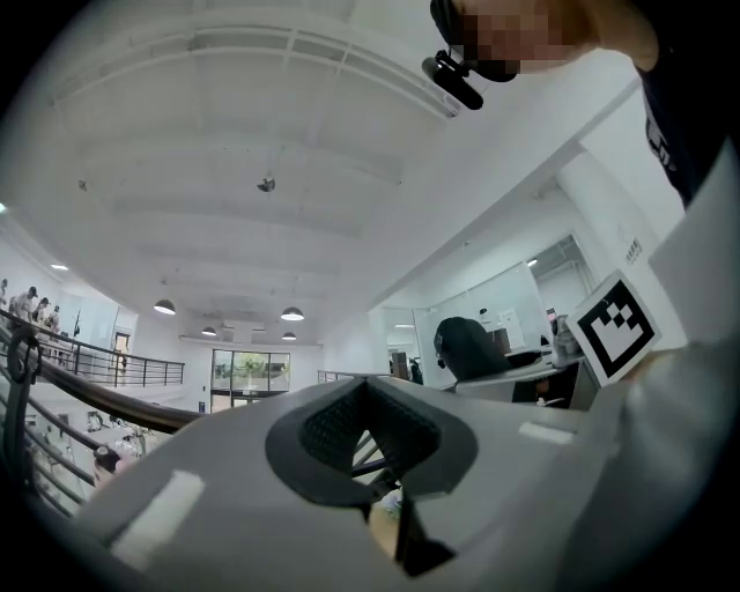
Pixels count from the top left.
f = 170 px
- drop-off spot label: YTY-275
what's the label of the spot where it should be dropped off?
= the drop-off spot is labelled YTY-275.
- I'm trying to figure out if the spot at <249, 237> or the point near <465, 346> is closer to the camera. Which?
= point near <465, 346>
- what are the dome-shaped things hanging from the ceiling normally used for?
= they're lamps, used to light up the room.
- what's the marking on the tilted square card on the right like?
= it's a blocky black and white pattern, like a fiducial marker.
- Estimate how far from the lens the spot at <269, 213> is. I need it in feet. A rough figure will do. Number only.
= 9
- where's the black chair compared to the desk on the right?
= next to the desk
